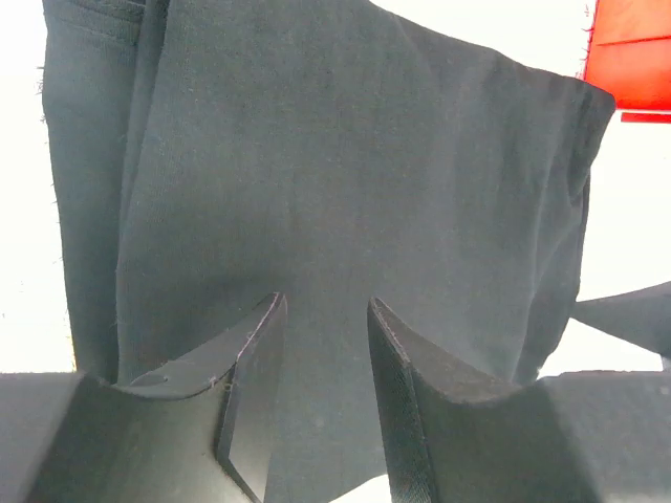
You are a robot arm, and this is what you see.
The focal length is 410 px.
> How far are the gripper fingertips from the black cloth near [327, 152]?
0.069 m
